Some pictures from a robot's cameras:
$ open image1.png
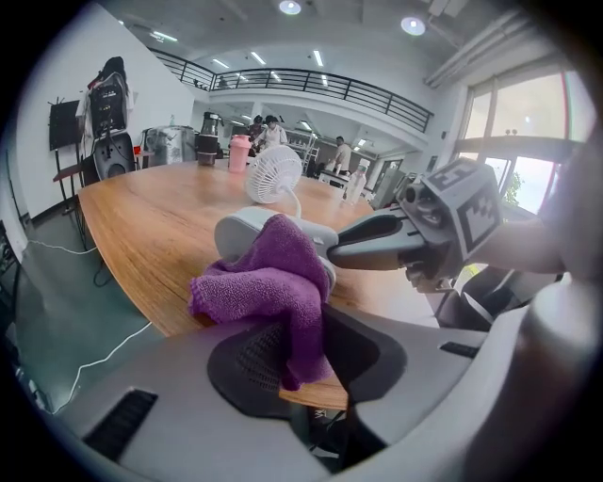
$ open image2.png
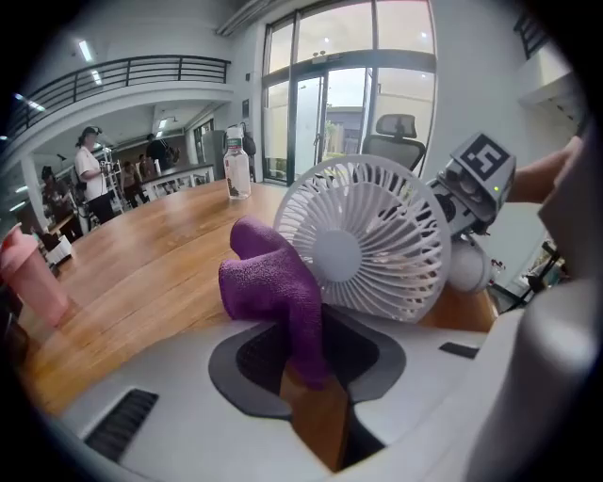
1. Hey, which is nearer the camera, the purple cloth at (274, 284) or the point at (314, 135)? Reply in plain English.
Of the purple cloth at (274, 284) and the point at (314, 135), the camera is closer to the purple cloth at (274, 284).
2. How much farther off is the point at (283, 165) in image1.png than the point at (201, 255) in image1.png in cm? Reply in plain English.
Along the depth axis, the point at (283, 165) in image1.png lies beyond the point at (201, 255) in image1.png by 12.4 centimeters.
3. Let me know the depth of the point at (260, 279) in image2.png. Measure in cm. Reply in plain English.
Along the camera's viewing axis, the point at (260, 279) in image2.png is 9.1 centimeters out.
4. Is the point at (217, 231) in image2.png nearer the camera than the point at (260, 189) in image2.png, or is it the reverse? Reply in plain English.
Between the point at (217, 231) in image2.png and the point at (260, 189) in image2.png, the one that comes first in depth is the point at (217, 231) in image2.png.
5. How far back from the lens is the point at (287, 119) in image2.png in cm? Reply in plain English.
Seen from the camera, the point at (287, 119) in image2.png lies at a depth of 243.6 centimeters.
